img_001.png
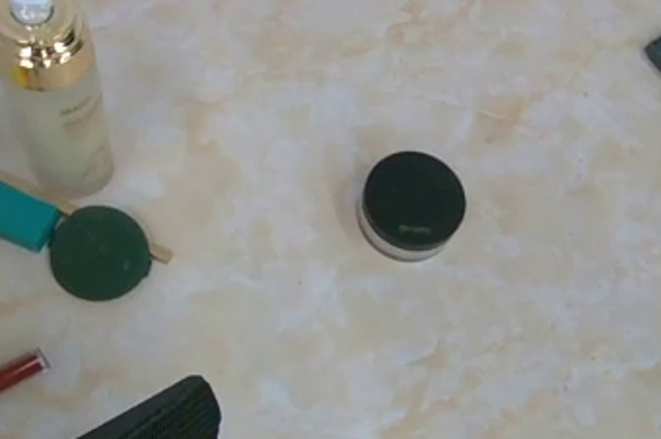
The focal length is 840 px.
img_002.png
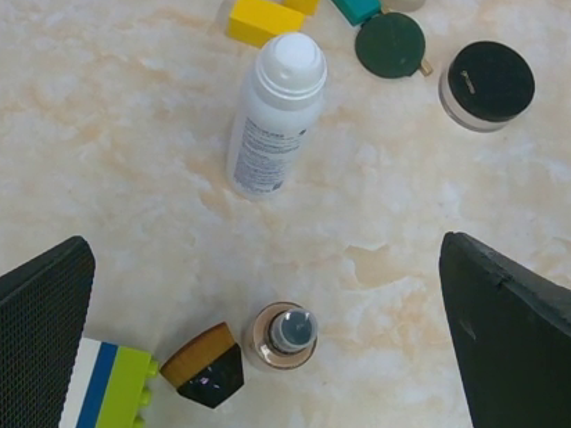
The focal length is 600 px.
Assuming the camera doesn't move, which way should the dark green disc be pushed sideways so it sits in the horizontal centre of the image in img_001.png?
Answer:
right
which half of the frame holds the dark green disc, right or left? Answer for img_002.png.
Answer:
right
